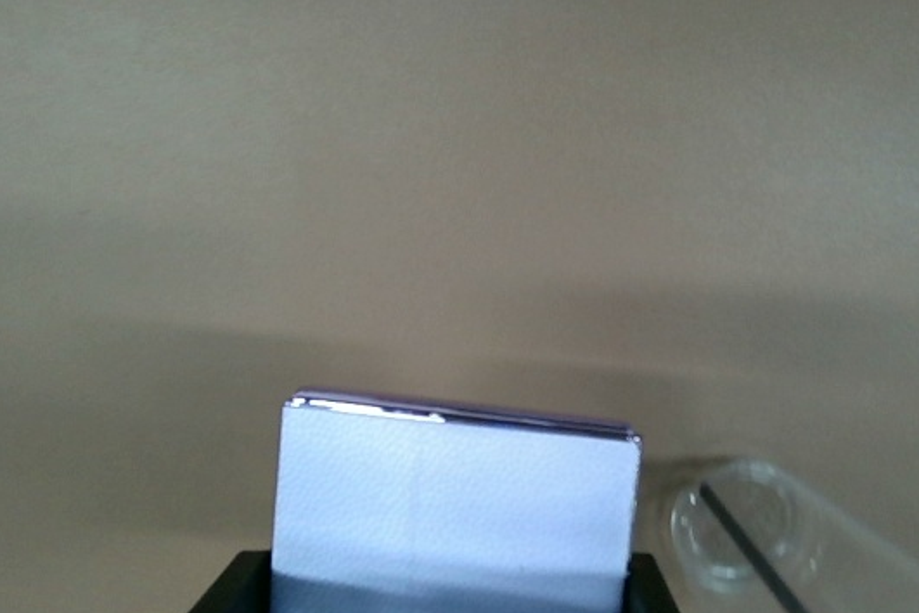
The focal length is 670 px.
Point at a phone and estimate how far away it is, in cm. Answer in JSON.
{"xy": [450, 539], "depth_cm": 13.4}
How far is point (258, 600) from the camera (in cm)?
14.1
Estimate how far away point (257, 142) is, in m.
0.261
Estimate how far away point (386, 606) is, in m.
0.135
